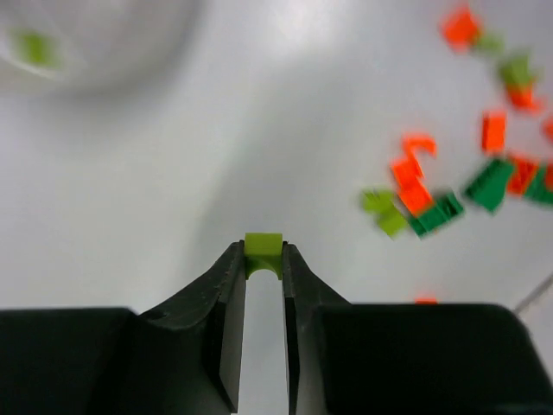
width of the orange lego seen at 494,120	1.2 cm
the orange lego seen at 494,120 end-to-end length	2.5 cm
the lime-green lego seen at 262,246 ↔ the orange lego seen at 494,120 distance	16.9 cm
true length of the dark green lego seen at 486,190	3.0 cm
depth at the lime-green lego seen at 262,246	14.0 cm
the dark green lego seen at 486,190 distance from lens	21.3 cm
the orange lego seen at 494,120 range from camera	20.5 cm
